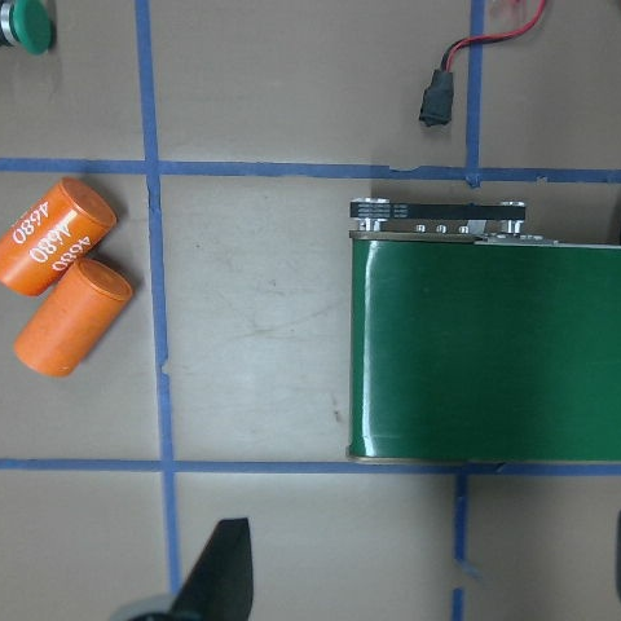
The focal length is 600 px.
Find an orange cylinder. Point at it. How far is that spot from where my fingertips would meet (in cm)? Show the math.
Where the fingertips would meet: at (429, 528), depth: about 16.0 cm
Orange cylinder: at (64, 225), depth: about 41.5 cm
Forward = object depth - fingertip depth = 41.5 - 16.0 = 25.5 cm
Right of the fingertips: about -23.3 cm
Down from the fingertips: about -11.8 cm
Total distance = sqrt(forward^2 + right^2 + down^2) = sqrt(25.5^2 + (-23.3)^2 + (-11.8)^2) = 36.5 cm
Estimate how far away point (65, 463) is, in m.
0.489
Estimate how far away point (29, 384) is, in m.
0.478
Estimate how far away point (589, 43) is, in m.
0.436
